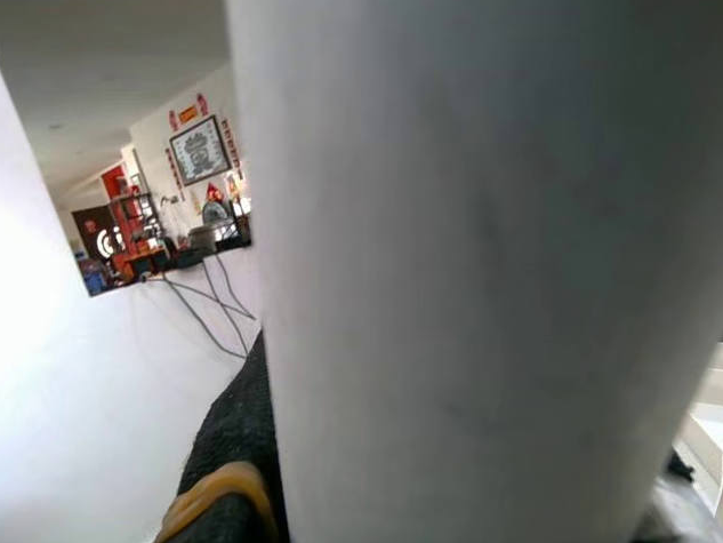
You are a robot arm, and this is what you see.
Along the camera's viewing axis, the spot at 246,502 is 6.3 cm out.
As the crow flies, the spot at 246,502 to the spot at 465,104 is 5.7 cm.
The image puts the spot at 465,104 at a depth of 4.8 cm.
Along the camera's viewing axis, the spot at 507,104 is 4.7 cm out.
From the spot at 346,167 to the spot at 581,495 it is 5.2 cm.
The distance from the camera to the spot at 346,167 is 5.3 cm.
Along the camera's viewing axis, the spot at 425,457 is 6.0 cm out.
